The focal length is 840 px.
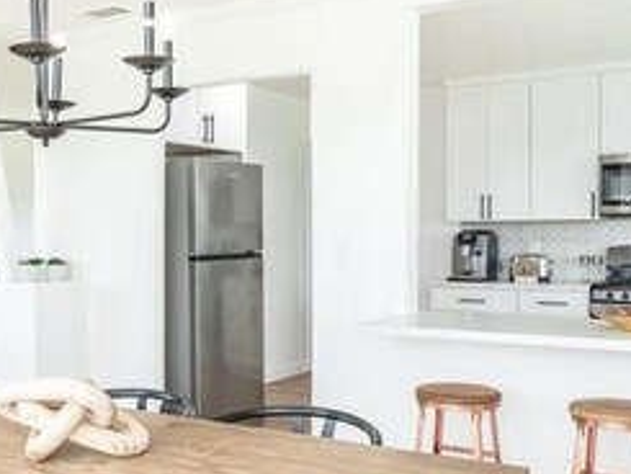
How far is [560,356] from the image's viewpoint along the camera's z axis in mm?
3638

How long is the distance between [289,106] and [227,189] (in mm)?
2226

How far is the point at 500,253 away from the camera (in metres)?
6.64

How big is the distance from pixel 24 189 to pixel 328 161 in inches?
248

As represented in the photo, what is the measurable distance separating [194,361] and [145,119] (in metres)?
1.47

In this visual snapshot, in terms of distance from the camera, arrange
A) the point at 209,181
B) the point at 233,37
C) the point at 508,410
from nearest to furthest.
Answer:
the point at 508,410 < the point at 233,37 < the point at 209,181

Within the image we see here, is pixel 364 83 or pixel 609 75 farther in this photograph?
pixel 609 75

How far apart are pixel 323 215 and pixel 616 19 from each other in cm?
194

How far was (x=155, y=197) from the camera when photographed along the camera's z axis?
471 centimetres

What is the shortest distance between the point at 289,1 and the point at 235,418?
7.96ft

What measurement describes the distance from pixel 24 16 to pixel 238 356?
8.16 ft

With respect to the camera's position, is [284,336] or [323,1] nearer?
[323,1]

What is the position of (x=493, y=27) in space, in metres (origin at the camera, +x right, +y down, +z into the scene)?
(0.95, -1.15, 4.83)

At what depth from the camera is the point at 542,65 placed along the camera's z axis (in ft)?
19.6

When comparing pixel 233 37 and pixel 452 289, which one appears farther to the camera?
pixel 452 289

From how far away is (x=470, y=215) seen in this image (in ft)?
20.9

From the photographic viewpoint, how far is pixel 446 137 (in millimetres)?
6506

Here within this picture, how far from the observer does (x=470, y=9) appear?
423 centimetres

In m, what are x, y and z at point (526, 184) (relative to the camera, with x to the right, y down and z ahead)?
(1.45, -0.37, 6.22)

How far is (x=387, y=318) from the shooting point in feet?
12.7

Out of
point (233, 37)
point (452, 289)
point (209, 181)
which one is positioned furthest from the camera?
point (452, 289)

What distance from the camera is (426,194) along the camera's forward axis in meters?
6.56

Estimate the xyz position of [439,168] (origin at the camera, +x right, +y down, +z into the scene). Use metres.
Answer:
(0.92, -0.52, 6.70)
